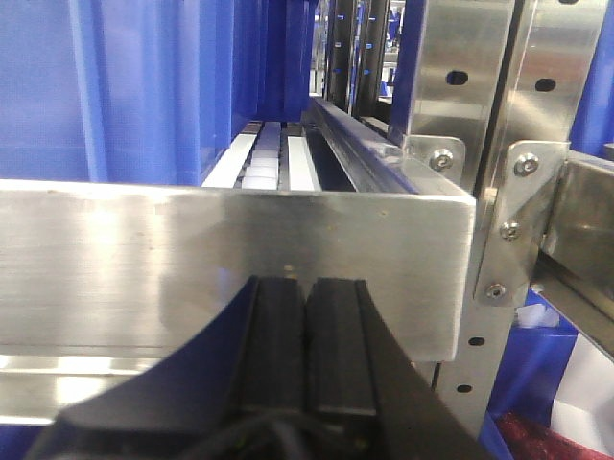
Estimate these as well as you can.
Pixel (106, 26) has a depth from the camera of 0.18 m.
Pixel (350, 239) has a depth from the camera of 0.17 m.
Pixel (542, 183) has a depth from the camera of 0.29 m.
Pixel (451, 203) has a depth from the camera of 0.18 m.
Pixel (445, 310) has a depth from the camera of 0.19 m.
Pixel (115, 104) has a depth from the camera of 0.19 m.
